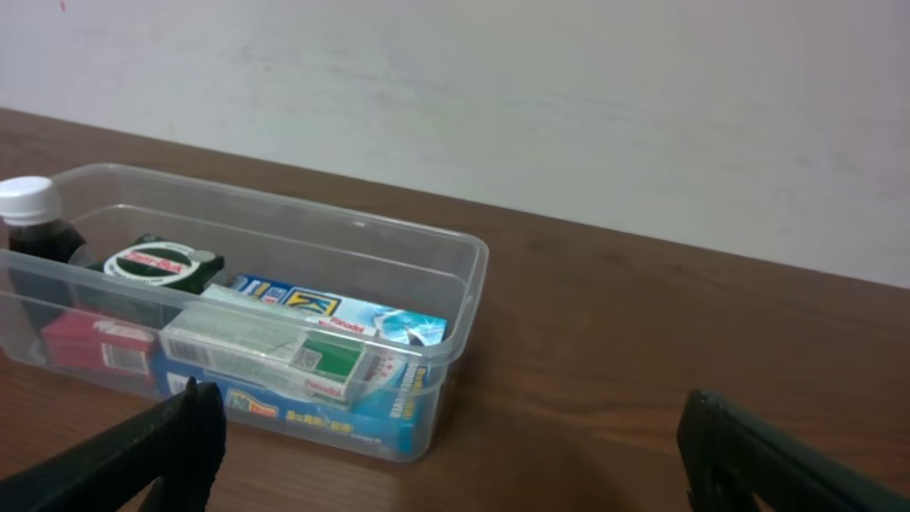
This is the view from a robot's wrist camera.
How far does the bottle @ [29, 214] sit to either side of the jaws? 257 mm left.
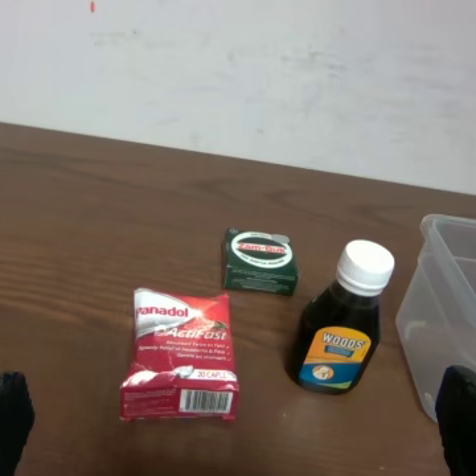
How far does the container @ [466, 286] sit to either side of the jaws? 146 mm right.
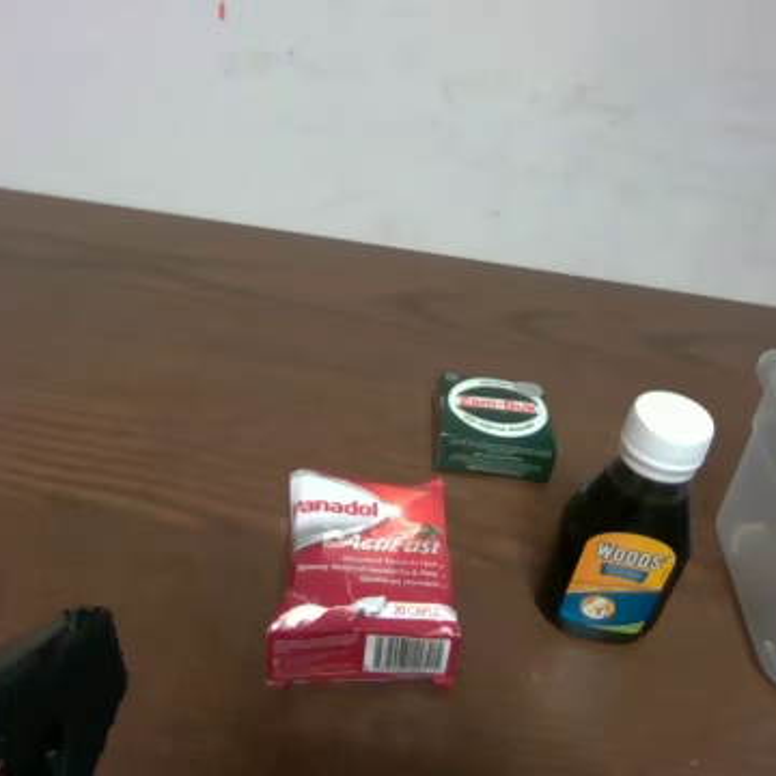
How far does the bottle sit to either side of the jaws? 72 mm right.
